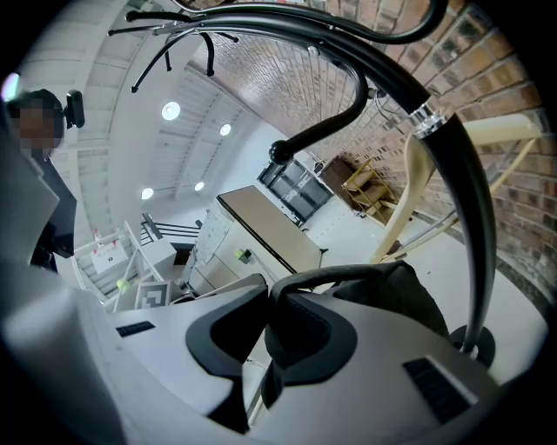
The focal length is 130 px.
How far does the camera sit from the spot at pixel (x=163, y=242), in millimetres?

approx. 2596 millimetres

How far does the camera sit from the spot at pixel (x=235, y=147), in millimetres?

approx. 4808 millimetres

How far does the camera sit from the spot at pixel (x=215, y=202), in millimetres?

approx. 1513 millimetres

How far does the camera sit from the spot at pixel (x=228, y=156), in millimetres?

approx. 4981 millimetres

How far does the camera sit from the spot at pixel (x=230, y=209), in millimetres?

approx. 1495 millimetres

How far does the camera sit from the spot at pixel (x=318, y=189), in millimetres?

approx. 4498 millimetres

